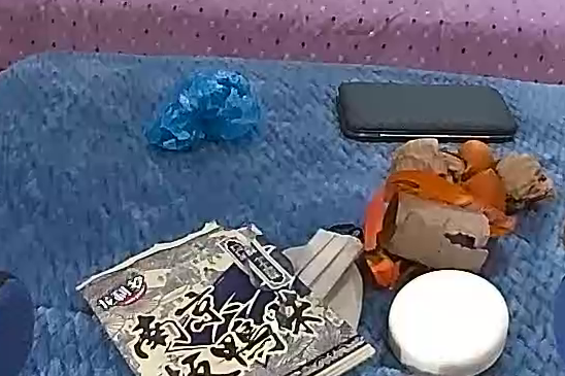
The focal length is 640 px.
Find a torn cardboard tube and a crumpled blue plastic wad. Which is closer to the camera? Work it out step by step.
Torn cardboard tube: pixel (435, 234), depth ≈ 33.3 cm
Crumpled blue plastic wad: pixel (205, 110), depth ≈ 48.6 cm
Comparison: 33.3 < 48.6
Answer: torn cardboard tube
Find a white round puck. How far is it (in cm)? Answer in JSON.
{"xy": [447, 323], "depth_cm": 28.9}
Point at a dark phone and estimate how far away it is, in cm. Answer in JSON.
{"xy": [425, 110], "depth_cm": 55.3}
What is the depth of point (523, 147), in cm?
52.6
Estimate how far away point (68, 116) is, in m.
0.521
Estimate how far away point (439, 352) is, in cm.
27.8
